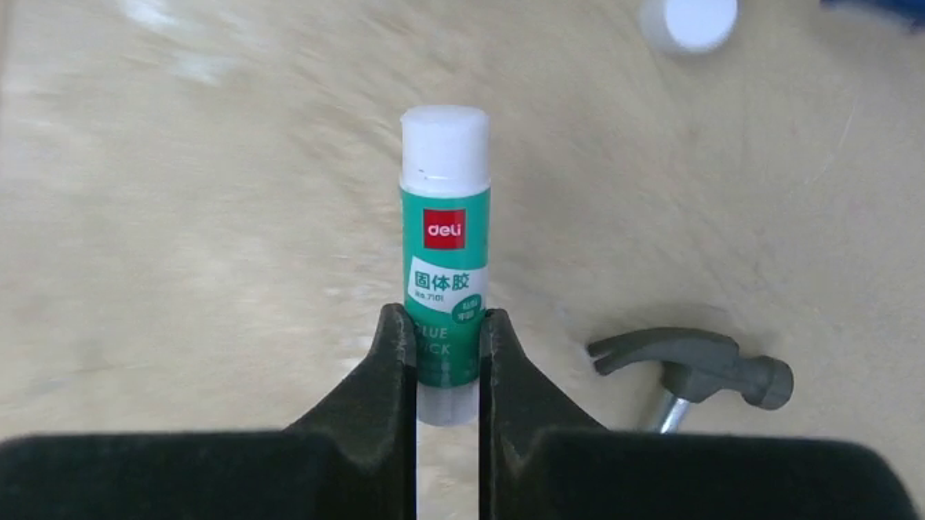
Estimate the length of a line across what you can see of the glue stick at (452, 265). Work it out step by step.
Physical size ≈ 1.7 cm
Edge pixels: (404, 265), (487, 265)
Apparent size = 487 - 404 = 83 px
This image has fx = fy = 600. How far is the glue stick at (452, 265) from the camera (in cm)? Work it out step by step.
Depth = focal length · physical size / apparent size = 600 · 1.7 / 83 = 12.3 cm
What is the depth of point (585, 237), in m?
0.194
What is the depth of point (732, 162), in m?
0.189
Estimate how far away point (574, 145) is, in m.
0.185
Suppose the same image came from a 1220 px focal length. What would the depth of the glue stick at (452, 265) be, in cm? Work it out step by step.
Depth = focal length · physical size / apparent size = 1220 · 1.7 / 83 = 25.0 cm
